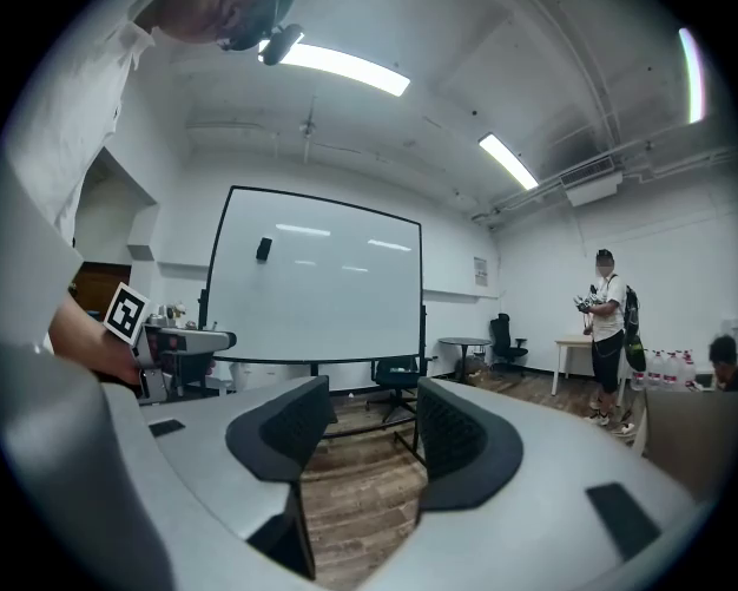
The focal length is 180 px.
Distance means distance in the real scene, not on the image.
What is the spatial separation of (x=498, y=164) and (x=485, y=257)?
1.856 metres

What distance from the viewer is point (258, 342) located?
779mm

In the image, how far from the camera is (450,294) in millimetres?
2909

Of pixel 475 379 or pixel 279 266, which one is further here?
pixel 475 379

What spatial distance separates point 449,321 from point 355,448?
93.51 inches

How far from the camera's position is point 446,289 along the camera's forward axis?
280.8 centimetres

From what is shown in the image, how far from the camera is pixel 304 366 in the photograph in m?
2.050

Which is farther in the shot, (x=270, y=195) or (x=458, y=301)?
(x=458, y=301)

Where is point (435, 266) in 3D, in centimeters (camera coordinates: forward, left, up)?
(276.0, -108.3, 47.8)

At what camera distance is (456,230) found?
9.997 ft

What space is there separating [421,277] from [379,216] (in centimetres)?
49.2

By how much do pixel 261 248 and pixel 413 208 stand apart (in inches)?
101.88

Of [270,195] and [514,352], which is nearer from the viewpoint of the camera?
[270,195]

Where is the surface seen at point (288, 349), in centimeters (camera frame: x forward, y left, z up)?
(82.6, 40.3, -27.1)

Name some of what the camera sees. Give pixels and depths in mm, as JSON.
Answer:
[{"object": "small black block", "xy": [264, 248], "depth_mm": 794}]

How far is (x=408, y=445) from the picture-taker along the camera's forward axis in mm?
1143

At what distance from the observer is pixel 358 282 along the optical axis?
3.259ft

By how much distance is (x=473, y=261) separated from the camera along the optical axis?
10.326 feet
